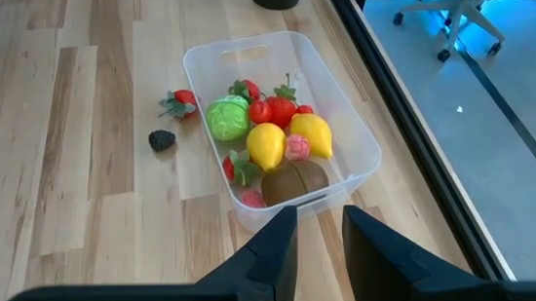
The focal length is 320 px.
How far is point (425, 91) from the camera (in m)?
1.682
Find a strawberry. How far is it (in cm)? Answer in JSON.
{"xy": [179, 103], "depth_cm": 35.3}
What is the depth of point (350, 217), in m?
0.094
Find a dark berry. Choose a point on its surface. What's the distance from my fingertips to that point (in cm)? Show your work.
Where the fingertips would meet: at (324, 219), depth ≈ 10.9 cm
Dark berry: at (162, 139), depth ≈ 33.6 cm
Forward = object depth - fingertip depth = 33.6 - 10.9 = 22.7 cm
Right of the fingertips ≈ -15.0 cm
Down from the fingertips ≈ -4.6 cm
Distance = sqrt(forward^2 + right^2 + down^2) = sqrt(22.7^2 + (-15.0)^2 + (-4.6)^2) = 27.6 cm
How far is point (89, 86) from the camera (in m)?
0.380
